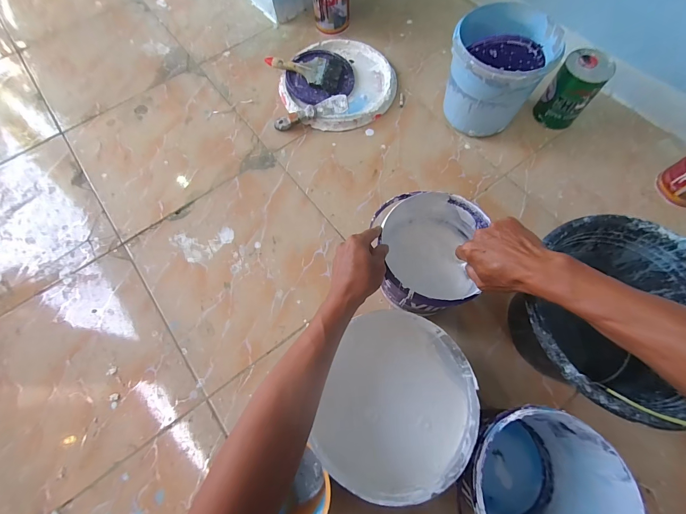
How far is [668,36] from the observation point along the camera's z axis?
71.6 cm

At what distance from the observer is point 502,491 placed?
517 millimetres

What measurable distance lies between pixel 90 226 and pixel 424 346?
782 millimetres

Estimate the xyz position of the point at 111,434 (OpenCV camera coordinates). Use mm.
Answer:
(-424, 325, 572)

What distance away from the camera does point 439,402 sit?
1.605 ft

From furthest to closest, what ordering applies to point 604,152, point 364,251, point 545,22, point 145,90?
1. point 145,90
2. point 604,152
3. point 545,22
4. point 364,251

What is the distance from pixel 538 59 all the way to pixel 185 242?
846mm

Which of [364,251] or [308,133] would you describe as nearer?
[364,251]

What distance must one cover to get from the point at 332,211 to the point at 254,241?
18.9cm

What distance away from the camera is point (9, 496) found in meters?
0.550

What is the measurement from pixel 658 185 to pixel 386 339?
730mm

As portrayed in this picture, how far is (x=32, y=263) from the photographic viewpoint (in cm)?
67.7

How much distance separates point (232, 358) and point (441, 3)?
3.732 ft

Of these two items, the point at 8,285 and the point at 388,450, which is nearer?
the point at 388,450

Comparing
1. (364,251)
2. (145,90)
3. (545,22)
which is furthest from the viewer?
(145,90)

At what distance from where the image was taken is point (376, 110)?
0.802 metres

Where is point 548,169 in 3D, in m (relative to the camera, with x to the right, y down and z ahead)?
(0.490, -0.209, 0.745)

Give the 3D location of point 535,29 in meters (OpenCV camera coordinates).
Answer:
(0.401, -0.475, 0.650)

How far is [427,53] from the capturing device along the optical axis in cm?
87.6

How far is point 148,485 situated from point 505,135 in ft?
3.445

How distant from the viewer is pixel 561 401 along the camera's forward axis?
582mm

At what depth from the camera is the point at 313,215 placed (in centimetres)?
71.7

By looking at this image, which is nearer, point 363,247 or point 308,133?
point 363,247
